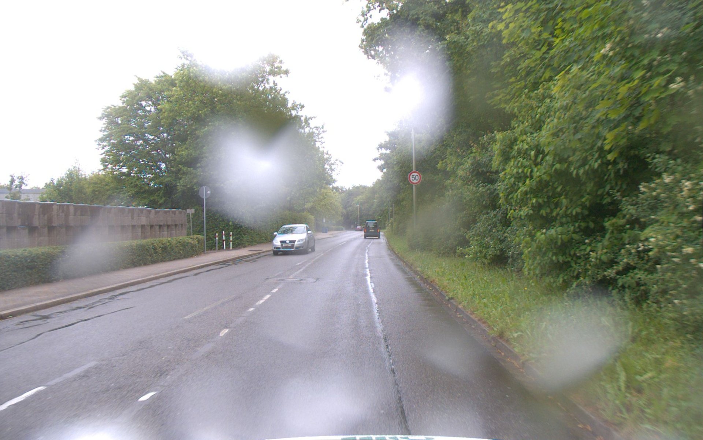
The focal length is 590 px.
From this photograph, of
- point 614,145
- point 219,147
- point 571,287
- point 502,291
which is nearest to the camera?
point 614,145

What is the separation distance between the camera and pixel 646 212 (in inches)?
285

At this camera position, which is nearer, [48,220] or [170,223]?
[48,220]

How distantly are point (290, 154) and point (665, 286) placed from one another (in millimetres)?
42495

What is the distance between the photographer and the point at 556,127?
8119 millimetres

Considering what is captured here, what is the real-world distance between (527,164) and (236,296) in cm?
664

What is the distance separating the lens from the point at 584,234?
8278 millimetres

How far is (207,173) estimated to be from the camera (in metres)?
35.8

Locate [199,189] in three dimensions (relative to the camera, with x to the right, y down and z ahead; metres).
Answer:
(-9.56, -1.55, 35.81)

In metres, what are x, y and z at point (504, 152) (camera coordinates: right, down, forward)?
(2.34, -0.97, 9.37)

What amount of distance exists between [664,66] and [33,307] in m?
11.2

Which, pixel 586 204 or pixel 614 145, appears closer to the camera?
pixel 614 145

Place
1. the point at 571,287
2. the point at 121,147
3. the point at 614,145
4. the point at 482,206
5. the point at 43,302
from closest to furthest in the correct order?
the point at 614,145, the point at 571,287, the point at 43,302, the point at 482,206, the point at 121,147

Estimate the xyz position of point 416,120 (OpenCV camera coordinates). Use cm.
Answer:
(177, -273, 1760)

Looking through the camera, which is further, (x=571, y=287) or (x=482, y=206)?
(x=482, y=206)

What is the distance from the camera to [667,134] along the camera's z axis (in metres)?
5.94

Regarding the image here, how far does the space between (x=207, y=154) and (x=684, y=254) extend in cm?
3214

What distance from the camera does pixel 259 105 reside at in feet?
125

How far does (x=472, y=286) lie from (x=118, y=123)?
37.3m

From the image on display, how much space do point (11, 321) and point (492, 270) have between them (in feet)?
30.5

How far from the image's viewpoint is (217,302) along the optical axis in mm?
11463

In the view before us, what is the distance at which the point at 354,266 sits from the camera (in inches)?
804

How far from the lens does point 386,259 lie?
24711mm
